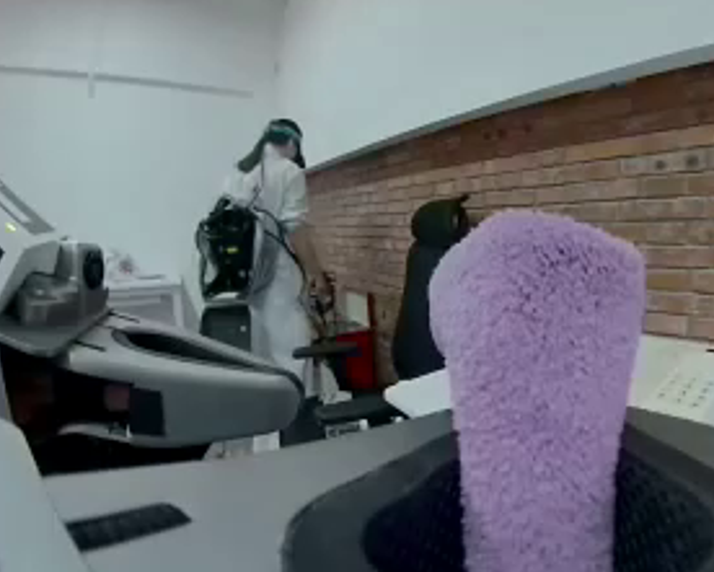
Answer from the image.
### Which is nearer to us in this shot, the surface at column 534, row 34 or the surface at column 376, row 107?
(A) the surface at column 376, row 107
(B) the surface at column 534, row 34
B

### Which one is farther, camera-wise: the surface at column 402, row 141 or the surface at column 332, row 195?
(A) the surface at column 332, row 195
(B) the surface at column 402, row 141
A

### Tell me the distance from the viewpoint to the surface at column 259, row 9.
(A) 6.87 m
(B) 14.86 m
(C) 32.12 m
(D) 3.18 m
D

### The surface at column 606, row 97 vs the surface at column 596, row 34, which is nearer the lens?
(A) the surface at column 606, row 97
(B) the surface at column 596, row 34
B

